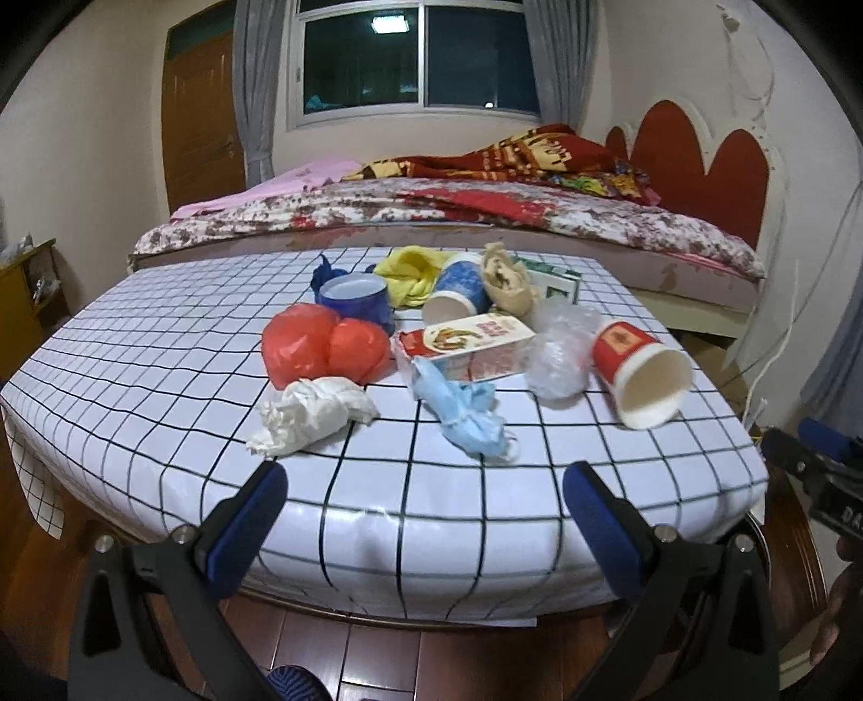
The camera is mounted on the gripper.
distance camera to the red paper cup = 196 millimetres
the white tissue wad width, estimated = 42 millimetres
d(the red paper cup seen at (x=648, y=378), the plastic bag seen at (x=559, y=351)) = 72 millimetres
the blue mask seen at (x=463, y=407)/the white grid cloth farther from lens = The blue mask
